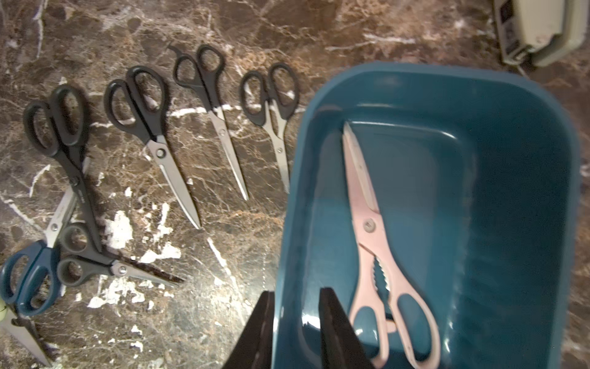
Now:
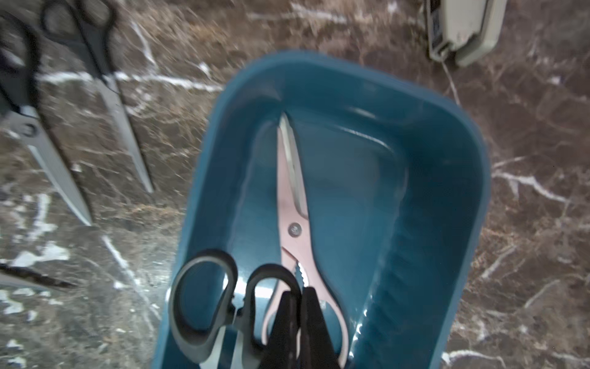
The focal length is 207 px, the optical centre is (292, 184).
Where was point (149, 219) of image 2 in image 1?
[245, 223]
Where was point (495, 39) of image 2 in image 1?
[581, 37]
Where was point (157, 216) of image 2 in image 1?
[251, 220]
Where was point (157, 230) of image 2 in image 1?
[251, 233]
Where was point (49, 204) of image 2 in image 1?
[168, 211]
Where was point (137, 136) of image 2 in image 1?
[237, 154]
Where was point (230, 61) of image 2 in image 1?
[312, 86]
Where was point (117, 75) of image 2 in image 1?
[223, 106]
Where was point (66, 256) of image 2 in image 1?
[179, 255]
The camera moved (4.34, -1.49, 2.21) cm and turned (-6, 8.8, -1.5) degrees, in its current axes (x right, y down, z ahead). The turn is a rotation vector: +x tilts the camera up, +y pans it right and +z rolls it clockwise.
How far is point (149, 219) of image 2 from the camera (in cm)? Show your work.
In image 1: (245, 223)
Lens distortion: small
Corrected for the turn = (245, 223) rotated by (6, -8.8, 1.5) degrees = (210, 201)
Shift in x = 210 - 149 = 61 px
Pixels from centre = 210 - 292 = -82 px
Depth = (focal length * move right - pixels from centre * move ahead) / shift = (207 * 4.34 - (-82) * 2.21) / 61 = (898.38 - (-181.22)) / 61 = 1079.6 / 61 = 17.7 cm
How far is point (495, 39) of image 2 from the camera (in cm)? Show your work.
In image 1: (581, 37)
Lens distortion: small, but non-square pixels can throw off triangulation
Depth by eye ~ 14.9 cm
